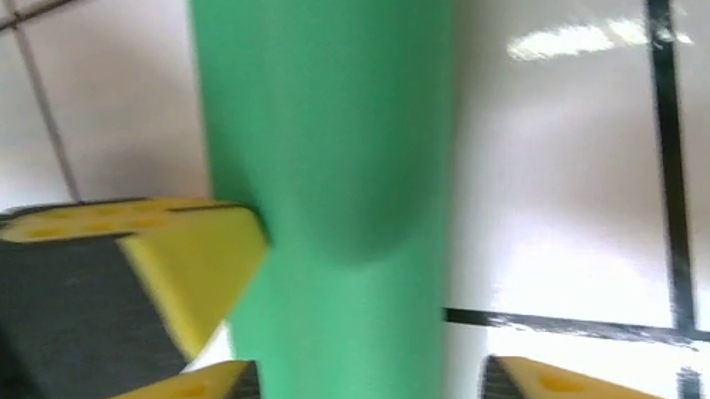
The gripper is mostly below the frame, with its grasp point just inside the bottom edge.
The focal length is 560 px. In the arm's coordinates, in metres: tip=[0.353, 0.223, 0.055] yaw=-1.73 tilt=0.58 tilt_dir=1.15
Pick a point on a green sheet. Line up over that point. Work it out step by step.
Green sheet: pixel (350, 358)
Spot straight below the gripper: (477, 274)
Offset right in the image ≈ -0.021 m
Offset up in the image ≈ -0.018 m
Image right, in the arm's axes = (cos(yaw), sin(yaw)) = (cos(-1.73), sin(-1.73)) = (-0.159, -0.987)
Image up, in the arm's axes = (-sin(yaw), cos(yaw)) = (0.987, -0.159)
Move = offset right × image right + offset up × image up = -0.021 × (-0.159, -0.987) + (-0.018) × (0.987, -0.159) = (-0.014, 0.024) m
New position = tip + move = (0.353, 0.223) + (-0.014, 0.024) = (0.339, 0.247) m
Distance to move = √((-0.014)² + 0.024²) = 0.028 m
Lined up already (within 0.02 m)? 0.028 ≥ 0.02, so no
